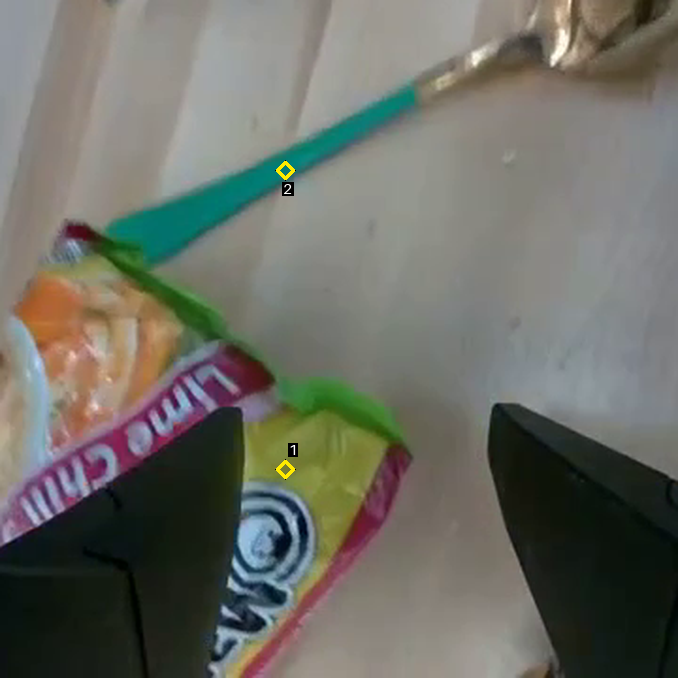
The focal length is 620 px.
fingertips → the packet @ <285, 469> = 23 millimeters.
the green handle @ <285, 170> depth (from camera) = 171 millimeters.
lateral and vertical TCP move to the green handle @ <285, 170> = 21 millimeters left, 38 millimeters up.
